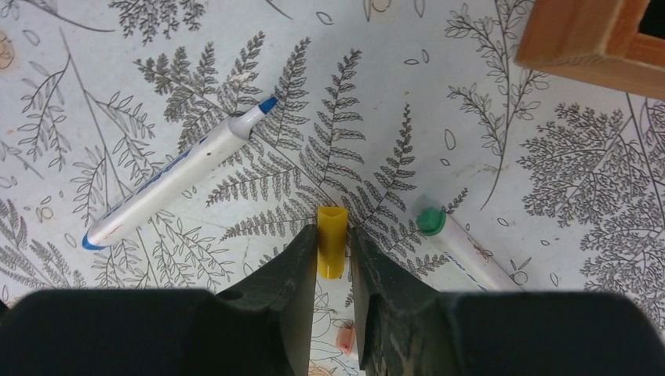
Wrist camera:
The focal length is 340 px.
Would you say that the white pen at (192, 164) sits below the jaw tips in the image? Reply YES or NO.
NO
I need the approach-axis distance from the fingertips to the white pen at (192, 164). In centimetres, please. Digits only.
1.3
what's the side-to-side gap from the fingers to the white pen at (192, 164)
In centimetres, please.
5.7 to the left
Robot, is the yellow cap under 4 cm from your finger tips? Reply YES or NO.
YES
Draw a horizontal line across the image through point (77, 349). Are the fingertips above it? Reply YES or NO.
YES
